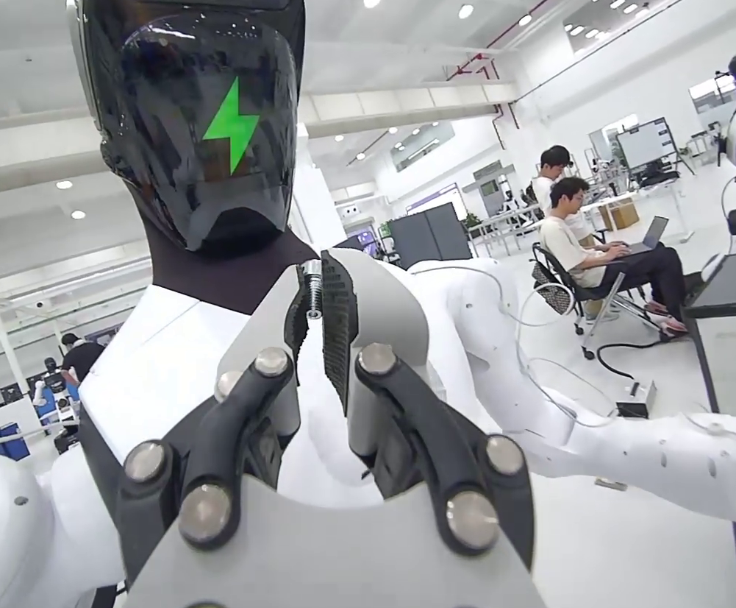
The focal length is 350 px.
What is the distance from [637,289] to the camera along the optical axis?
96.48 inches

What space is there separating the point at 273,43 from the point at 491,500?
0.934 ft

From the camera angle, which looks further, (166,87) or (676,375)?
(676,375)

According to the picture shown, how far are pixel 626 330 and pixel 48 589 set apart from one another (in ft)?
10.32

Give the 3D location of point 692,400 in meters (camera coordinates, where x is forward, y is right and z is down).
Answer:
(1.788, 1.613, 0.483)

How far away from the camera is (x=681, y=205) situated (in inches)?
158.14

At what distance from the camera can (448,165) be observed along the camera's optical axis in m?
6.46

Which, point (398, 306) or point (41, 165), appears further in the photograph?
point (41, 165)

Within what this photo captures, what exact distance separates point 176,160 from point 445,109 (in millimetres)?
6857

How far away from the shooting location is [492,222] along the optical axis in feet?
18.41

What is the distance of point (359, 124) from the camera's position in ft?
17.58

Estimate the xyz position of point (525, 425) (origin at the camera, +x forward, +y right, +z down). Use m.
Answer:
(0.526, 0.221, 0.174)

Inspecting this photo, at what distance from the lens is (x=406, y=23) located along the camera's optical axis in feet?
14.60

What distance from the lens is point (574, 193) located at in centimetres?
257.4

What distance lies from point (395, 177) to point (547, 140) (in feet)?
9.82

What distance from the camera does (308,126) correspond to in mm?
4827

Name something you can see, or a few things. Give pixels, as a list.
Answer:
- small threaded metal bolt (312, 289)

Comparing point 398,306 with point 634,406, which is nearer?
point 398,306
